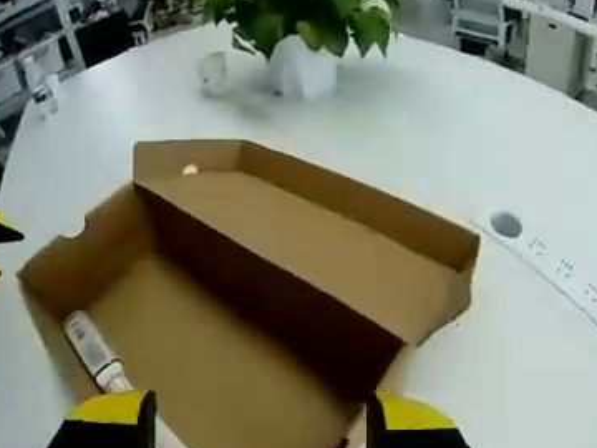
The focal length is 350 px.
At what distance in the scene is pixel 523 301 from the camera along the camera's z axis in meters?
0.283

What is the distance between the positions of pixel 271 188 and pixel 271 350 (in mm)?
191

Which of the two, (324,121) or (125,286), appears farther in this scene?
(324,121)

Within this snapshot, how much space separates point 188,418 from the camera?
0.229 metres

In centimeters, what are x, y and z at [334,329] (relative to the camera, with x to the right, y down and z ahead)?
(2.4, 6.8, 22.1)

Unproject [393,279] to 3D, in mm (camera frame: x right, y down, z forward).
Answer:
(71, 41, 251)

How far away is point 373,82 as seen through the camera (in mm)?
679

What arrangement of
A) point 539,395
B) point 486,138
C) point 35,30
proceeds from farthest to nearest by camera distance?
point 35,30, point 486,138, point 539,395

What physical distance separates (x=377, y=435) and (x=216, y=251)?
21.8 centimetres

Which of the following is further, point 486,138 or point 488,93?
point 488,93

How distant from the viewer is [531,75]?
220.7cm

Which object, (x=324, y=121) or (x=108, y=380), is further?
(x=324, y=121)

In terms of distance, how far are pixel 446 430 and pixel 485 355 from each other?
0.707ft

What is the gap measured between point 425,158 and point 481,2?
290.2 centimetres

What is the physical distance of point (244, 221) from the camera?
285 mm

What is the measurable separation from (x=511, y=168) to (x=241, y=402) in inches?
17.90

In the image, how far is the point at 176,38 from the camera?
1.340 m

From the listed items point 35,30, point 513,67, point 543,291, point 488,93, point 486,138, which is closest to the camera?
point 543,291

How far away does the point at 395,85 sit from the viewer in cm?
66.0

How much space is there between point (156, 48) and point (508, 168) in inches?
53.26

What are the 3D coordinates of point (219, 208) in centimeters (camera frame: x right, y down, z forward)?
(-6.8, -1.4, 29.9)

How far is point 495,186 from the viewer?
16.03 inches

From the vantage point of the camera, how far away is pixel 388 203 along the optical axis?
1.093ft
